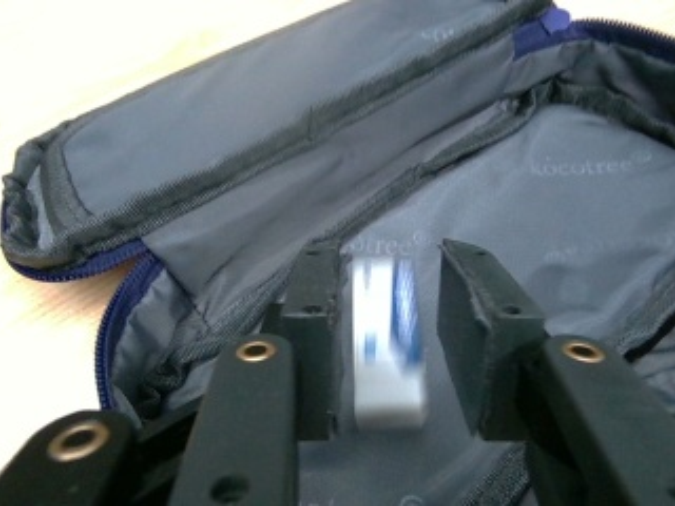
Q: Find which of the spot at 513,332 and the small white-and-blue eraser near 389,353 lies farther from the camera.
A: small white-and-blue eraser near 389,353
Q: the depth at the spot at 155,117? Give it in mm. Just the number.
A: 172
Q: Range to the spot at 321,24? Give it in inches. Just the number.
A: 7.8
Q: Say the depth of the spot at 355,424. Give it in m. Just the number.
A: 0.114
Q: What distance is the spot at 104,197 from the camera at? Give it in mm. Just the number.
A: 141
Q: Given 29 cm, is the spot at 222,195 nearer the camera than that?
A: Yes
